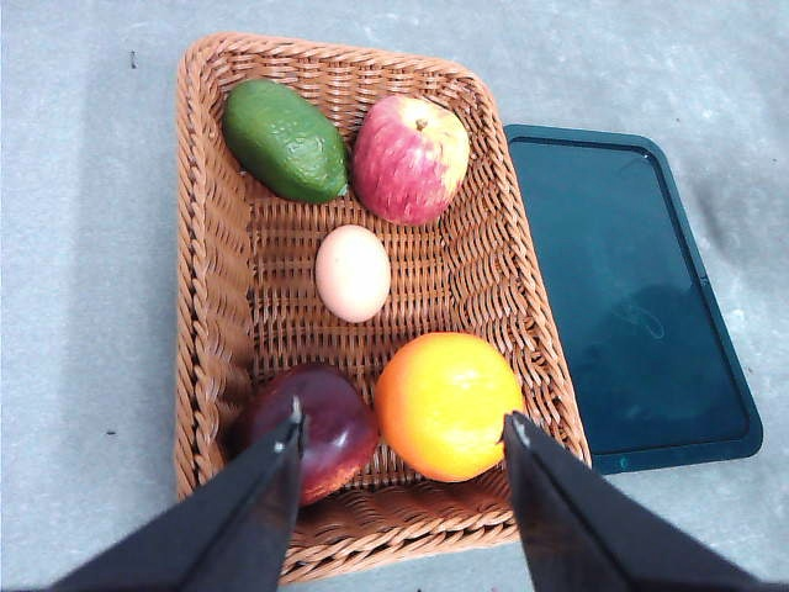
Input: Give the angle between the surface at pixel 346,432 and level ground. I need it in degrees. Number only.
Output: 20
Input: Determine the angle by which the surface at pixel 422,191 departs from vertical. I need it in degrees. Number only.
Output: 21
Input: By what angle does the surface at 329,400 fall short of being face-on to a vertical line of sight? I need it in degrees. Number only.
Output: 7
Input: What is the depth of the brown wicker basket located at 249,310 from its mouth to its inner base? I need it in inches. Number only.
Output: 2.2
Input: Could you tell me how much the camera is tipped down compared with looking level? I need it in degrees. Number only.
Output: 62
